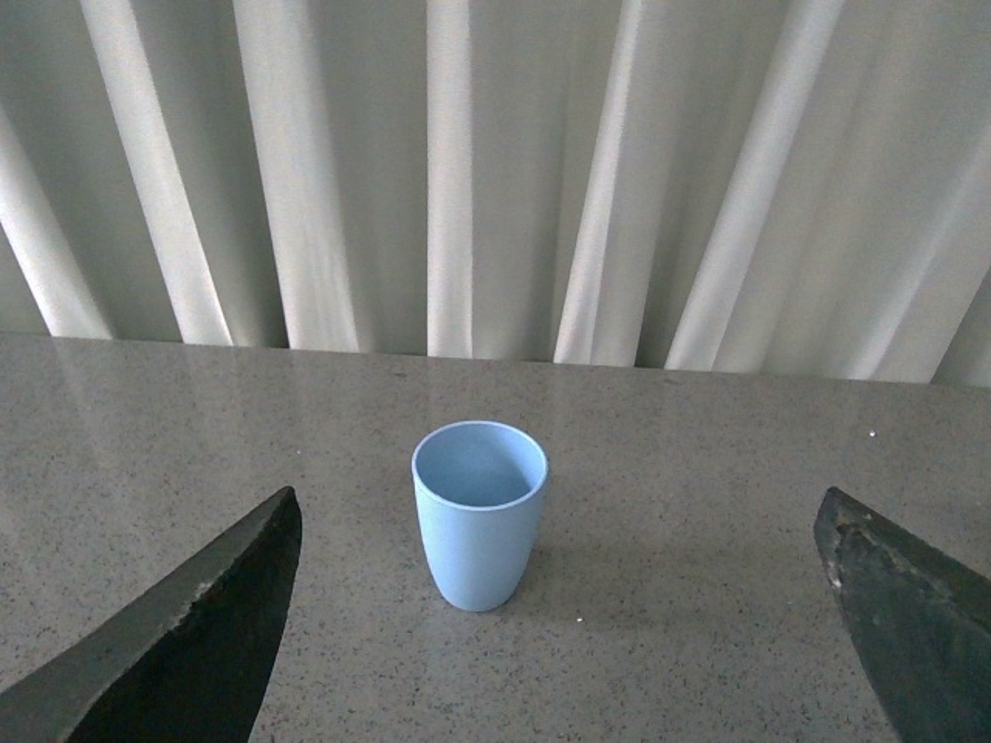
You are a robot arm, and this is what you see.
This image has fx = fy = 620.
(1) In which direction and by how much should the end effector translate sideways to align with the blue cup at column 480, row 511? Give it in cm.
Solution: Left 1.6 centimeters.
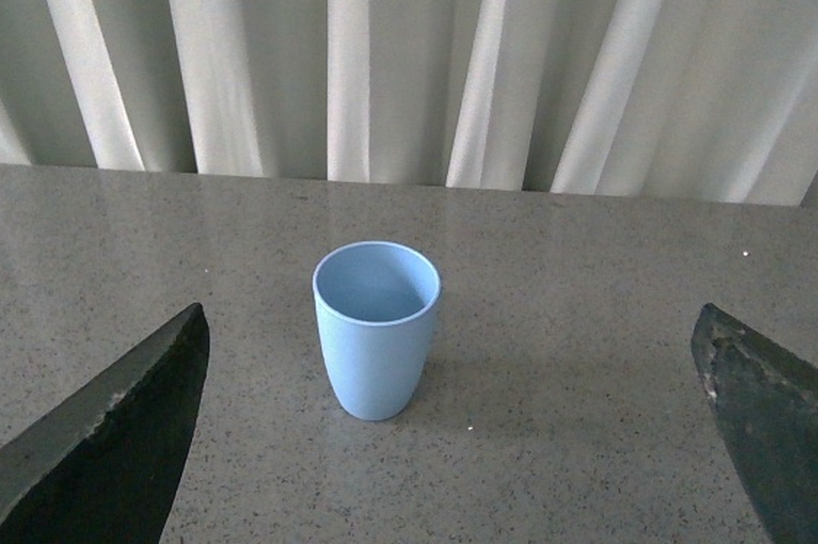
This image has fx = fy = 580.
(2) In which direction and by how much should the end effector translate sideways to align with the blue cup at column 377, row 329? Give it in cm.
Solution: Left 1.6 centimeters.
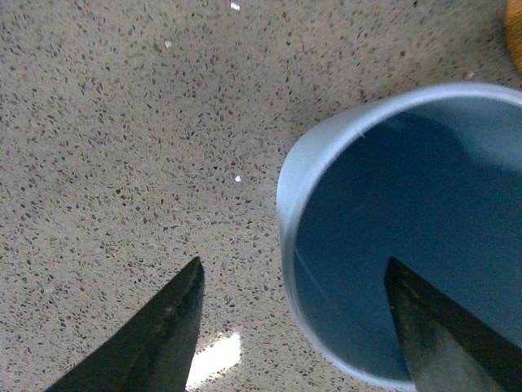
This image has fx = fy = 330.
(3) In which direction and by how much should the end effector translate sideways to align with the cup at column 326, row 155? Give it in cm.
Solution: Right 0.6 centimeters.
